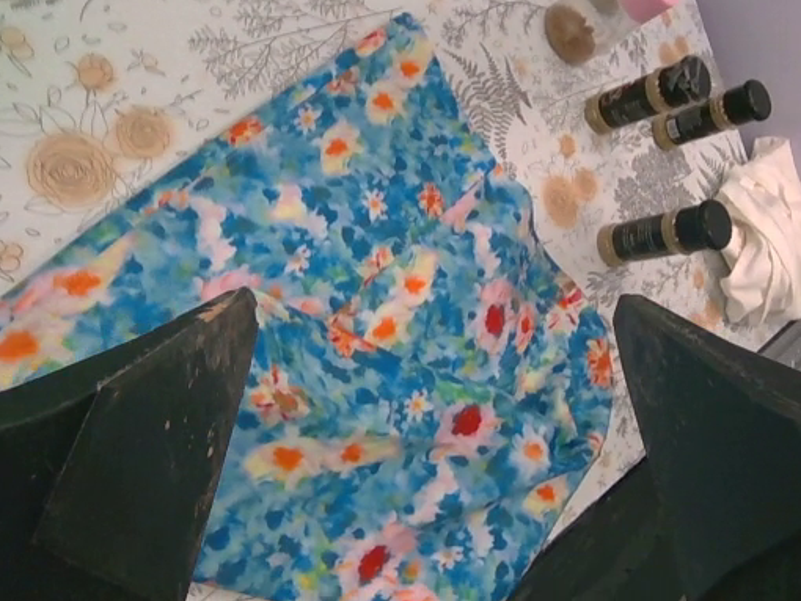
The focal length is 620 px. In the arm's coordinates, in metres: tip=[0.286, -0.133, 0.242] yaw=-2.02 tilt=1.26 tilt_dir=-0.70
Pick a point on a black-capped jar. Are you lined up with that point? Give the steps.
Black-capped jar: at (677, 85)
Going straight down, the gripper lands at: (176, 363)
Gap right in the image ≈ 0.337 m
Gap up in the image ≈ 0.236 m
Image right, in the arm's axes = (cos(yaw), sin(yaw)) = (cos(-2.02), sin(-2.02)) = (-0.434, -0.901)
Image up, in the arm's axes = (-sin(yaw), cos(yaw)) = (0.901, -0.434)
Move = gap right · image right + gap up · image up = 0.337 · (-0.434, -0.901) + 0.236 · (0.901, -0.434) = (0.066, -0.406) m
Goal = tip + move = (0.286, -0.133) + (0.066, -0.406) = (0.352, -0.539) m
Distance to move = √(0.066² + (-0.406)²) = 0.411 m
Lined up (within 0.02 m)? 0.411 ≥ 0.02, so no
